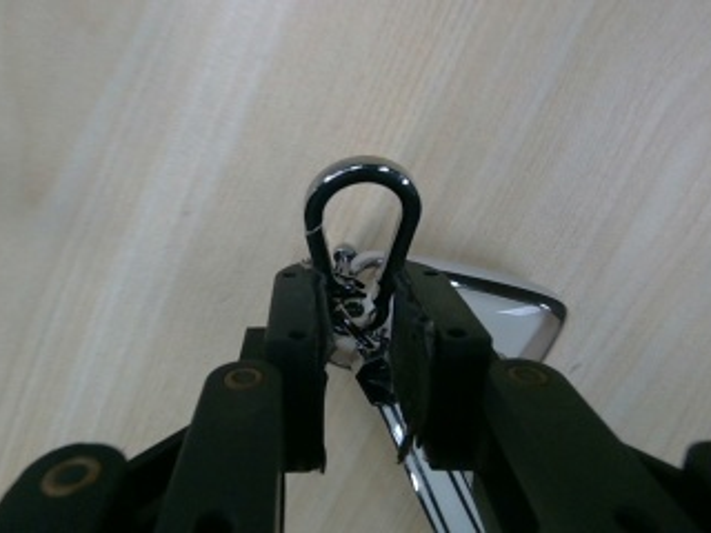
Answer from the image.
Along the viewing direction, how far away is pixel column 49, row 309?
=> 15.5 centimeters
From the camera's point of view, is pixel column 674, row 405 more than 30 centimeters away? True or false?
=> false
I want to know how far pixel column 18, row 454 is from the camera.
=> 16.3 centimeters
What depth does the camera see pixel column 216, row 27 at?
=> 14.2 centimeters
